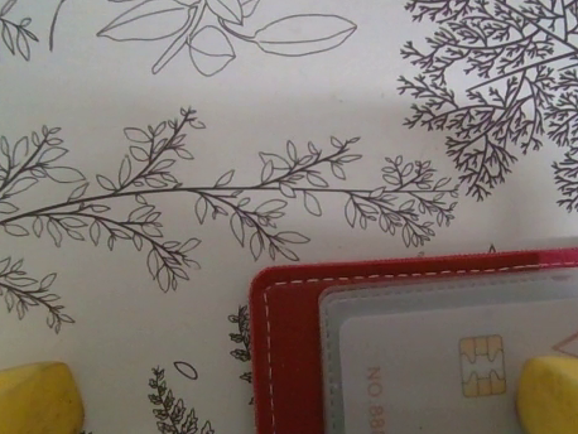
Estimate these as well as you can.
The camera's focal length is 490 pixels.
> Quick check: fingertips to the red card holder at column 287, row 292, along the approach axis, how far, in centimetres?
0.8 centimetres
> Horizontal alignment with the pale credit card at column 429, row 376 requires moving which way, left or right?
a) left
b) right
b
